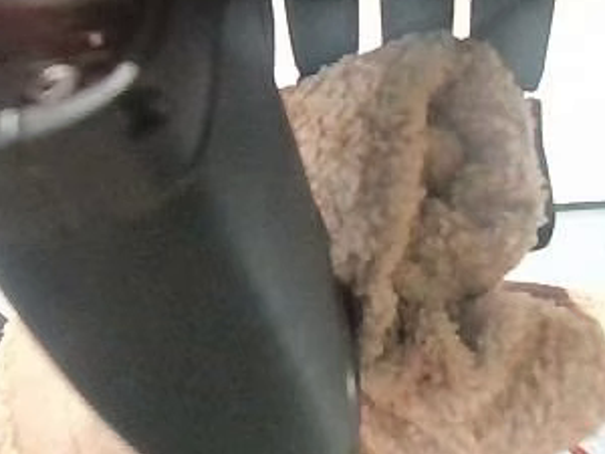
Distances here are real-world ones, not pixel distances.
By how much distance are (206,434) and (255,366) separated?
0.01 meters

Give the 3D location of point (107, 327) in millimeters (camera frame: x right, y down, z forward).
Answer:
(-19, 10, 65)

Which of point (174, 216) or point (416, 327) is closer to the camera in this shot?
point (174, 216)

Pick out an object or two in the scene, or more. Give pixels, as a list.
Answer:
- cloth (460, 255)

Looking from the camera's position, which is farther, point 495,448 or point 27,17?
point 495,448

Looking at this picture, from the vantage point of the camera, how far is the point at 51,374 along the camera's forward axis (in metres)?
0.13

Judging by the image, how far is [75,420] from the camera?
4.88 inches

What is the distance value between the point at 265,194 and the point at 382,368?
3.1cm

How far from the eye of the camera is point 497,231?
0.07 meters

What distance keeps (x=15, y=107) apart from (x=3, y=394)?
4.02 inches

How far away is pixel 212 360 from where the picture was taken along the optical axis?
0.07m

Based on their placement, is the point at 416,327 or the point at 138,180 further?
the point at 416,327

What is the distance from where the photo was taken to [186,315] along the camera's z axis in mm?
64

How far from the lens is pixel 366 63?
0.266ft

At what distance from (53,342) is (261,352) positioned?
0.83 inches

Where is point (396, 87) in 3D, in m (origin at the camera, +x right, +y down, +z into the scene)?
(0.012, -0.018, 0.076)

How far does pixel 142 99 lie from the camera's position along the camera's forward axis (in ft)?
0.16

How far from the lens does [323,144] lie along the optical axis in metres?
0.08
